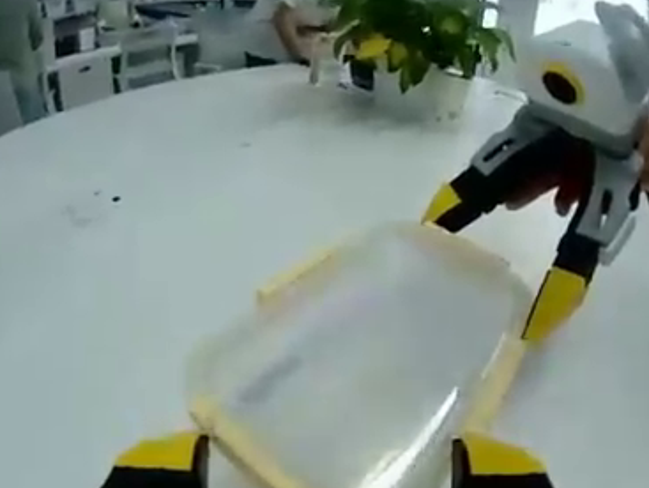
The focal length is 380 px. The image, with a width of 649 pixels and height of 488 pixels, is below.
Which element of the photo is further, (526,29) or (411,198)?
(526,29)

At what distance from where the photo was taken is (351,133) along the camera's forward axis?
1.964 ft

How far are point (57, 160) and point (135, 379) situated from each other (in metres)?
0.47

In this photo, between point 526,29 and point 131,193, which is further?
point 526,29

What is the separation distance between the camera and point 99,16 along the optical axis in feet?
10.01

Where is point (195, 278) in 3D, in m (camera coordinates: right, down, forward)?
(-0.103, 0.026, 0.284)

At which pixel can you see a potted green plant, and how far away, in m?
(409, 23), 0.569 m

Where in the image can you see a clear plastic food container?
(356, 368)

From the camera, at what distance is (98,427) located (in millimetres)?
170

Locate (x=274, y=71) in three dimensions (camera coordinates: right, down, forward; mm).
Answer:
(-158, -548, 1092)

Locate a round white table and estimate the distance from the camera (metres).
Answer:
(38, 306), 0.236 metres

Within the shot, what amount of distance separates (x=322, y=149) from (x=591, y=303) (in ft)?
1.31

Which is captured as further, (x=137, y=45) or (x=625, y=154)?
(x=137, y=45)

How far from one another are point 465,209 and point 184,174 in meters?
0.34

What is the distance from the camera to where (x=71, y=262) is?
11.18 inches

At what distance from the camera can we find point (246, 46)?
1.49m

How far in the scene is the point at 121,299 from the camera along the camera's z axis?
0.26 m

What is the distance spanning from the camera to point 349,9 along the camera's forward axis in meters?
0.61

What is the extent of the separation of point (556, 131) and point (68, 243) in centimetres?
42.4

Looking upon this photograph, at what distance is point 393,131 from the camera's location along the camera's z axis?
0.63 meters
